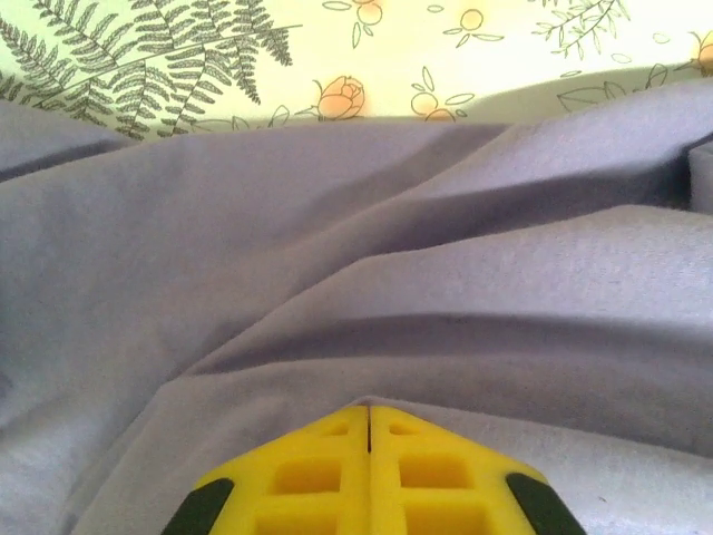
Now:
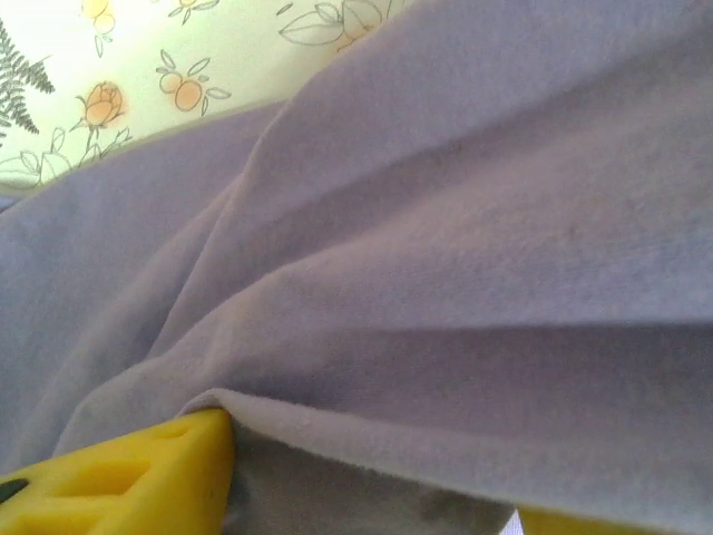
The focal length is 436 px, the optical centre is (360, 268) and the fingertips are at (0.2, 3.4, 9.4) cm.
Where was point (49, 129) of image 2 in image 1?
[273, 104]
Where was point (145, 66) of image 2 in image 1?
[401, 76]
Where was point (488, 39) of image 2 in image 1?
out of view
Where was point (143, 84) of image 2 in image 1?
[392, 93]
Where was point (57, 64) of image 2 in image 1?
[304, 37]
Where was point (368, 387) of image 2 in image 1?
out of view
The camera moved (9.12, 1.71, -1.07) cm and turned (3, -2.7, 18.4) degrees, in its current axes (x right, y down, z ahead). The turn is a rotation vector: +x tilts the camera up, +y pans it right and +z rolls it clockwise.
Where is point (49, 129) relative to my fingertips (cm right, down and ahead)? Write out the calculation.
Same point in image 1: (273, 104)
Lens distortion: small
Without the rotation = (273, 104) rotated by (-3, 2.7, -18.4) degrees = (253, 162)
Disparity in x = 253 - 49 = 204 px
Pixels from centre = 253 - 360 = -107 px
Depth = (focal length * move right - pixels from centre * move ahead) / disparity = (436 * 9.12 - (-107) * (-1.07)) / 204 = (3976.32 - 114.49) / 204 = 3861.83 / 204 = 18.9 cm
Right of the camera ≈ -13.7 cm
Down from the camera ≈ -6.1 cm
From the fingertips = (right, down, depth) - fingertips = (-13.7, -6.1, 18.9) - (0.2, 3.4, 9.4) = (-13.9, -9.5, 9.5) cm
Between the fingers? no
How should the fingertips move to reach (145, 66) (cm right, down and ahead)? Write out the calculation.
Same point in image 1: (401, 76)
Lens distortion: small
Without the rotation = (401, 76) rotated by (-3, 2.7, -18.4) degrees = (362, 96)
Disparity in x = 362 - 145 = 217 px
Pixels from centre = 362 - 360 = 2 px
Depth = (focal length * move right - pixels from centre * move ahead) / disparity = (436 * 9.12 - 2 * (-1.07)) / 217 = (3976.32 - (-2.14)) / 217 = 3978.46 / 217 = 18.3 cm
Right of the camera ≈ -9.2 cm
Down from the camera ≈ -8.6 cm
From the fingertips = (right, down, depth) - fingertips = (-9.2, -8.6, 18.3) - (0.2, 3.4, 9.4) = (-9.4, -12.0, 8.9) cm
Between the fingers? no
